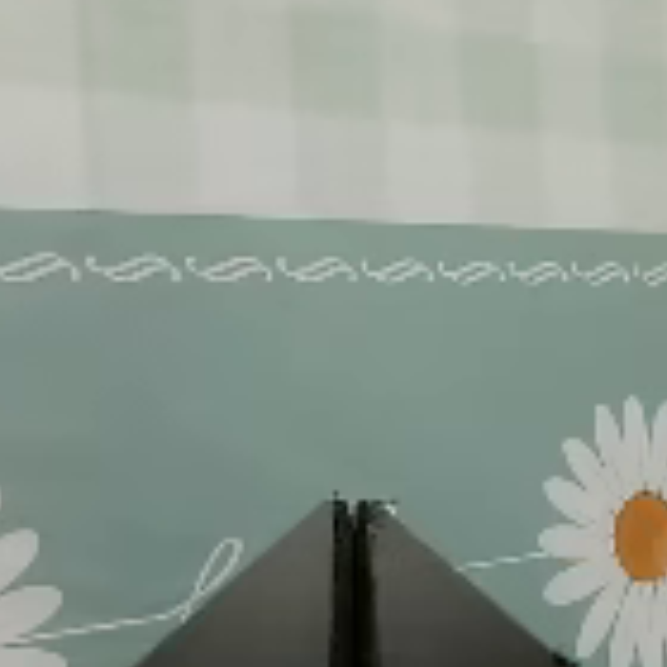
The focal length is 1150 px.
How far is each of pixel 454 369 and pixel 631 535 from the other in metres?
0.112

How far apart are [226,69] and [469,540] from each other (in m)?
0.195

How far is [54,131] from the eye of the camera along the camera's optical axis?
14.49 inches

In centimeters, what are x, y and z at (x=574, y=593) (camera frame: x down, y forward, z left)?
(10.5, 45.7, -9.7)

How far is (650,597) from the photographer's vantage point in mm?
477

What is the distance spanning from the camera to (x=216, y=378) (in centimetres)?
38.8

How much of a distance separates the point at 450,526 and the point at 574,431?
0.239ft

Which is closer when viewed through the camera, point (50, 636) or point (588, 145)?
point (50, 636)

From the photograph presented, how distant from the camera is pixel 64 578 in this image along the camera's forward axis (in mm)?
354

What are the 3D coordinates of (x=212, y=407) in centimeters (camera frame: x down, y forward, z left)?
(2.5, 38.6, 4.1)

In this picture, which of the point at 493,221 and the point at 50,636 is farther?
the point at 493,221

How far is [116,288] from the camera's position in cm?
37.3

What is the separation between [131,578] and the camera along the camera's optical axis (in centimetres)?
36.5

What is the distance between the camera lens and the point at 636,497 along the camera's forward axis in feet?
1.571

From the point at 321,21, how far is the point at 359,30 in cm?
1.6

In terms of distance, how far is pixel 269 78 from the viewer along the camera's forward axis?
40.9cm

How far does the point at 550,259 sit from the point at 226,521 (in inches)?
6.98

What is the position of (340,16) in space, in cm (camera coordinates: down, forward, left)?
(-11.7, 42.7, -0.3)

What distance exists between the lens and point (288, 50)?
41.5 centimetres

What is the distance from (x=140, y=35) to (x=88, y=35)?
1.8cm
